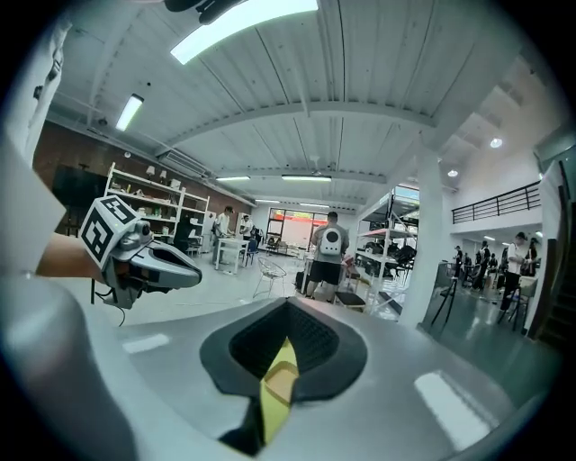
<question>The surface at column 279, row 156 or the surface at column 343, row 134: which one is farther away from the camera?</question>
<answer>The surface at column 279, row 156.</answer>
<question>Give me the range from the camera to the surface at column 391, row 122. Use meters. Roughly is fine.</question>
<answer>1.3 meters.</answer>
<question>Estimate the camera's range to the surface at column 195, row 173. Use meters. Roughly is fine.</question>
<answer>3.6 meters.</answer>
